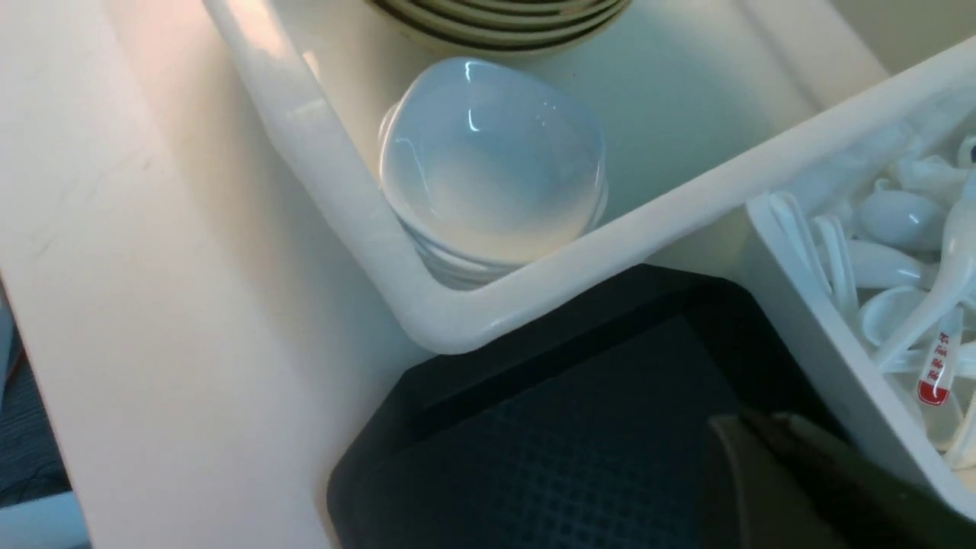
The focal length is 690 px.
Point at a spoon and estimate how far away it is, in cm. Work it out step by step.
Position in the image: (900, 218)
Edge pixels: (894, 246), (906, 191)
Size in the image = sqrt((906 - 894)^2 + (246 - 191)^2) = 56 px
Physical size: about 3.9 cm
Distance = focal length * physical size / size in the image = 690 * 3.9 / 56 = 48.1 cm
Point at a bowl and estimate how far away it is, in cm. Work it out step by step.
Position in the image: (492, 147)
Edge pixels: (380, 162), (603, 167)
Size in the image = sqrt((603 - 380)^2 + (167 - 162)^2) = 223 px
Physical size: about 13.3 cm
Distance = focal length * physical size / size in the image = 690 * 13.3 / 223 = 41.2 cm
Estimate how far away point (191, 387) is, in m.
0.413
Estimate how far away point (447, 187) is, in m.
0.429
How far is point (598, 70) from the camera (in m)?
0.539
